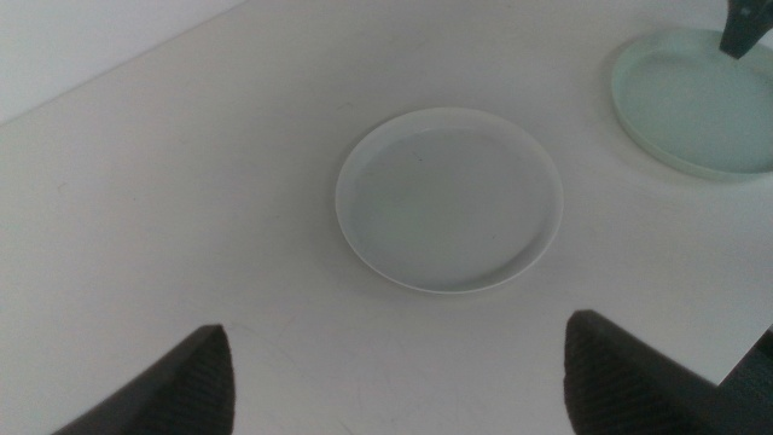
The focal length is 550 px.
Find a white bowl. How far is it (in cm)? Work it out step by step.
Pixel: (449, 198)
Edges: (335, 200), (563, 200)
Size in pixels = 563 − 335 = 228 px
Actual size ≈ 19.1 cm
Depth = focal length × actual size / size in pixels = 550 × 19.1 / 228 = 46.1 cm
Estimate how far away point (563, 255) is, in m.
0.442
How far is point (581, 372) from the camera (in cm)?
11.0
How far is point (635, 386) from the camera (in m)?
0.090
